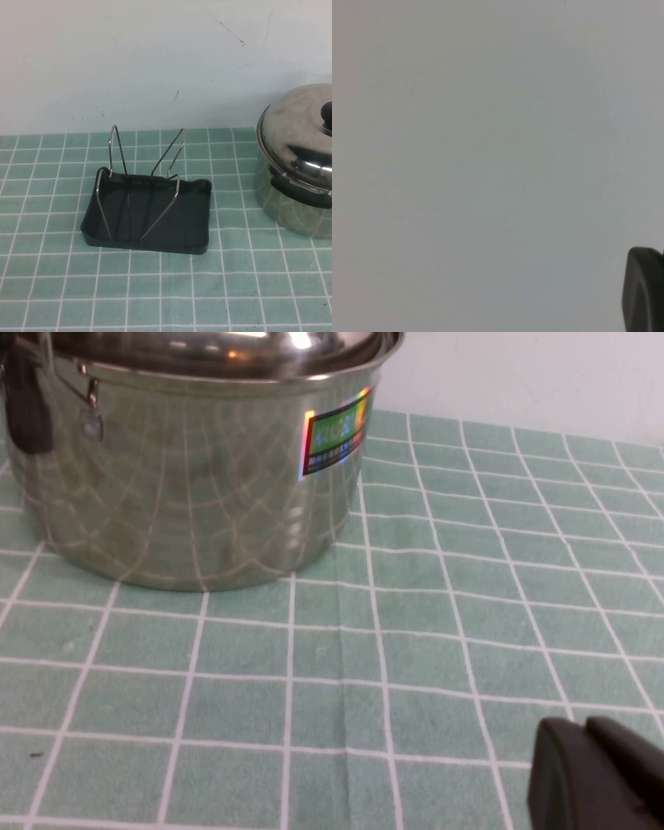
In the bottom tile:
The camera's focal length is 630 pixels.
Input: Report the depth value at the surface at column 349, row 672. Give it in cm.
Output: ~33.9 centimetres
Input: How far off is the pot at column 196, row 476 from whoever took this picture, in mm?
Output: ~308 millimetres
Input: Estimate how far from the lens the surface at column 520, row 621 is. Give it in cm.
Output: ~39.5 centimetres
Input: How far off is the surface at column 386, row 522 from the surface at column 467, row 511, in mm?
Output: ~71 millimetres
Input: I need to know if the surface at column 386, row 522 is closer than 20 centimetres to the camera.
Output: no
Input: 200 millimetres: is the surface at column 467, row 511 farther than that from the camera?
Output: yes
